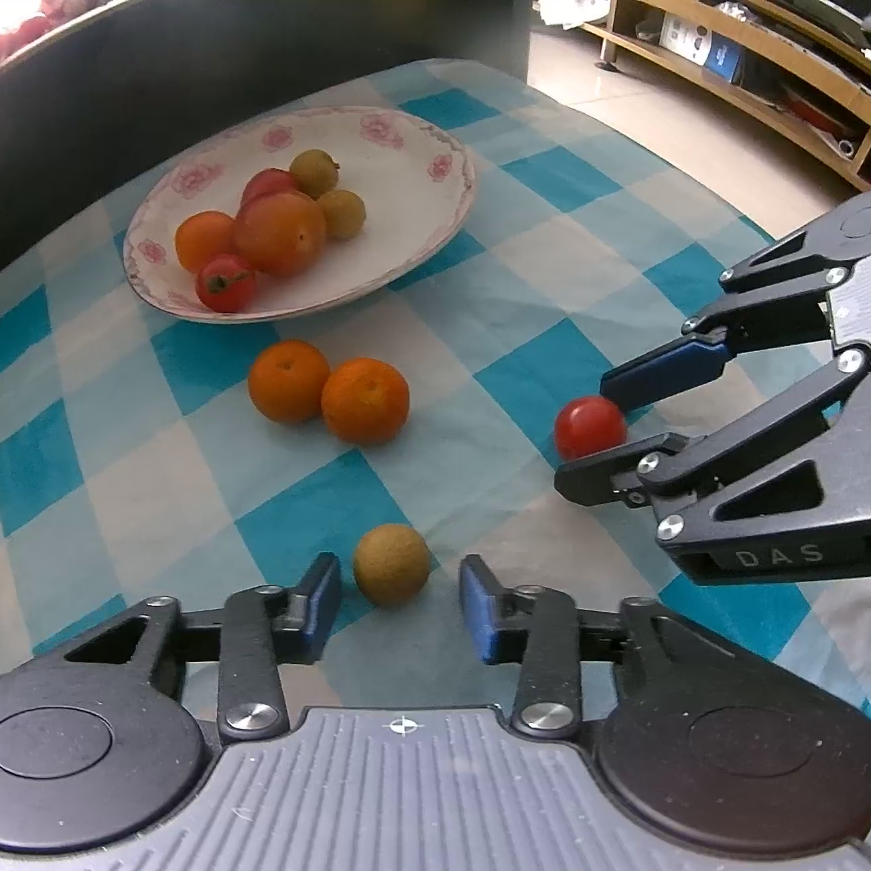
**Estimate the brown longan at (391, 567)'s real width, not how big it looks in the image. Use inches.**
Roughly 1.0 inches.

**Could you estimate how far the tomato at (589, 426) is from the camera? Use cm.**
Roughly 16.9 centimetres.

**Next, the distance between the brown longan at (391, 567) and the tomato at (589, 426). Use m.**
Roughly 0.085 metres.

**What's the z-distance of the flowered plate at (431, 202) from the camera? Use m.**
Roughly 0.235 metres.

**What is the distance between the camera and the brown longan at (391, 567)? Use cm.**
Roughly 14.6 centimetres.

